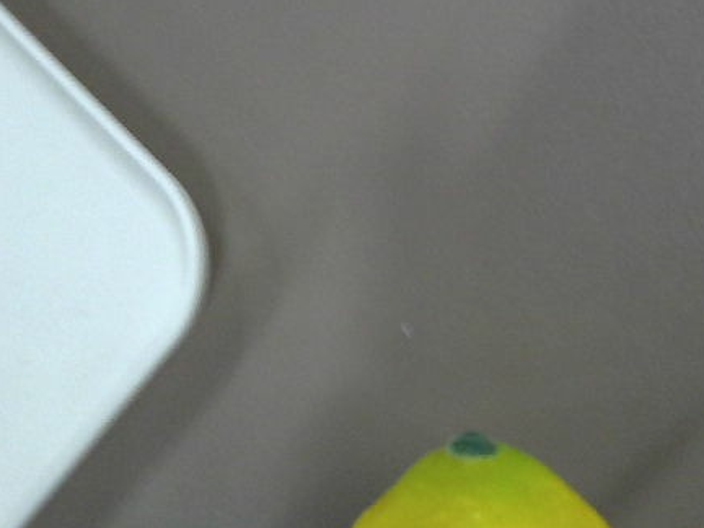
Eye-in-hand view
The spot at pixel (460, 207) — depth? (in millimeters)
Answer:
210 millimetres
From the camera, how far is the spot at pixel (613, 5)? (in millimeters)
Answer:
195 millimetres
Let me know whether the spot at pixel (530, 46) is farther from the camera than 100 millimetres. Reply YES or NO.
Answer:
YES
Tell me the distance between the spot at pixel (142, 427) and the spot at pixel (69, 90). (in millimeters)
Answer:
106 millimetres
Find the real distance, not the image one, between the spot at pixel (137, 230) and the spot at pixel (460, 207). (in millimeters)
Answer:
101 millimetres
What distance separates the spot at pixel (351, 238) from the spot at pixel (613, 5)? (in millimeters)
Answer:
97 millimetres
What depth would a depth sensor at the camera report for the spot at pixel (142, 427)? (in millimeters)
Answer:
243 millimetres
